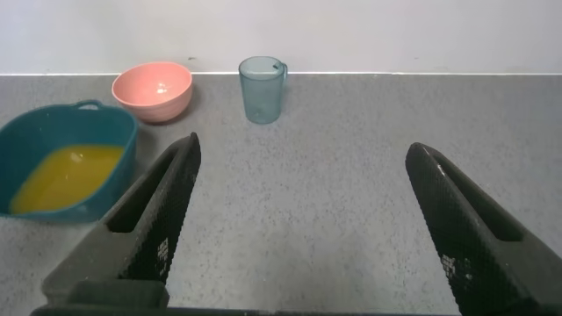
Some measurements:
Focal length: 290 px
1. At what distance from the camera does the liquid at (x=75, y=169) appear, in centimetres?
~48.8 cm
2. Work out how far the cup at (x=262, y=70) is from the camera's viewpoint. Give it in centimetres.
~55.9 cm
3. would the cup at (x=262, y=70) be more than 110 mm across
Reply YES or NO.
NO
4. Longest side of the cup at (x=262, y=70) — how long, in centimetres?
~12.8 cm
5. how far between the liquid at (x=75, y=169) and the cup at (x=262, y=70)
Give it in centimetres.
~37.9 cm
